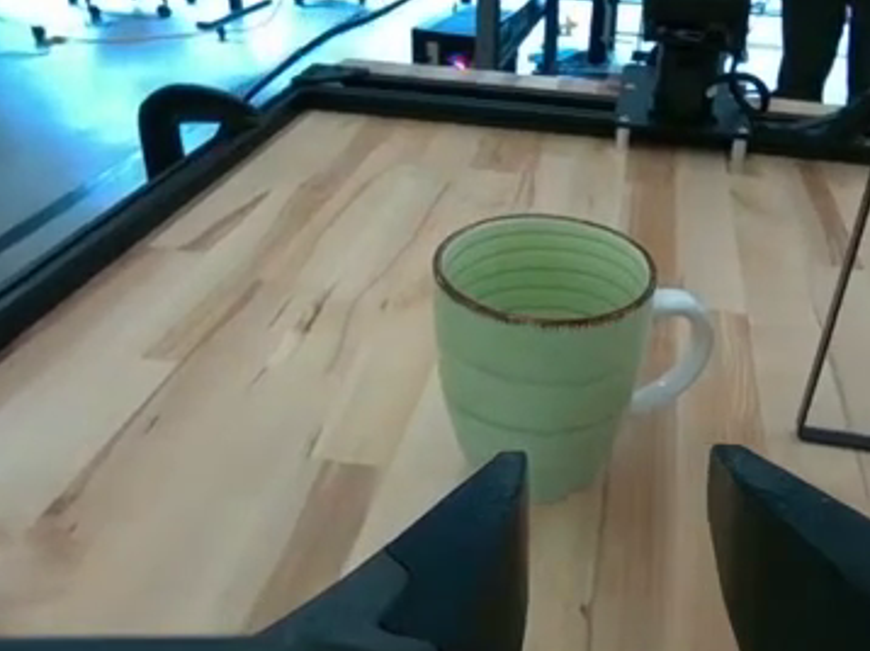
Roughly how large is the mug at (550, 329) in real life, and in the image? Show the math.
True span ≈ 10.5 cm
Edges: (454, 425), (637, 243)
Span in pixels = √((637 − 454)² + (425 − 243)²) = 258 px
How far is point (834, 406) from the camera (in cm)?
42.1
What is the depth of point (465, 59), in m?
2.479
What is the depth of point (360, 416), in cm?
38.9
